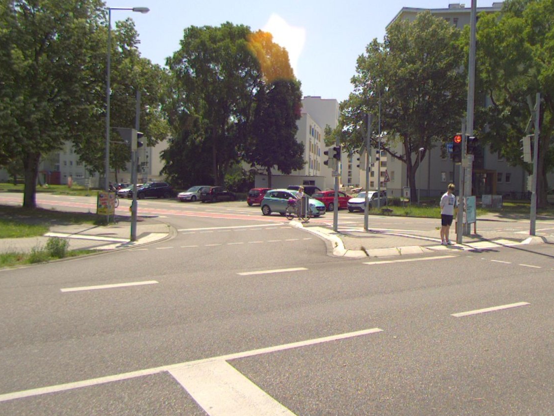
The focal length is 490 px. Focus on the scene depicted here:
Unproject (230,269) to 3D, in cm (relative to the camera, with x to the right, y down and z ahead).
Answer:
(-81, 104, 867)

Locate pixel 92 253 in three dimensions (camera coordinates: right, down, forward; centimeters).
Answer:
(-417, 98, 1138)

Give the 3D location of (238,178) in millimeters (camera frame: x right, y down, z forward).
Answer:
(-5515, -4152, 71469)

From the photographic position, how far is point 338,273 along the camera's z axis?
28.2 ft

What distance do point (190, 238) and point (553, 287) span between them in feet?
33.5

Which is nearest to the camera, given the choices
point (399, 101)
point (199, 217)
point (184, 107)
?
point (199, 217)

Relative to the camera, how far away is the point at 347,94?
157ft

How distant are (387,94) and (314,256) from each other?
116 feet

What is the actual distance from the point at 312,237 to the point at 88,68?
54.2 ft

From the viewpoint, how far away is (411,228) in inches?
695

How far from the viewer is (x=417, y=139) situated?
46433 mm

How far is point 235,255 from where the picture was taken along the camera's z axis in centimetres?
1083

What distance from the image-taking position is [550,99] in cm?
3578

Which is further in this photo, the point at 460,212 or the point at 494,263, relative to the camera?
the point at 460,212

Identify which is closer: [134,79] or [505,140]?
[134,79]

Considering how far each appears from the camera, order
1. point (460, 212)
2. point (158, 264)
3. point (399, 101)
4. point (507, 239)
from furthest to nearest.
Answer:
point (399, 101), point (460, 212), point (507, 239), point (158, 264)

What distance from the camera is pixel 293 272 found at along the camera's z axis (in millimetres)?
8708

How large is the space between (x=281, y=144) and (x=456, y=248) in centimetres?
4907

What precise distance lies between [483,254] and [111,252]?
8594 mm

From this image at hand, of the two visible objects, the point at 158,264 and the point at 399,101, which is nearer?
the point at 158,264

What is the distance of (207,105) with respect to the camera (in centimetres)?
6219

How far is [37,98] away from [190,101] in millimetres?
48445

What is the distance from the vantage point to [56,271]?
878 cm
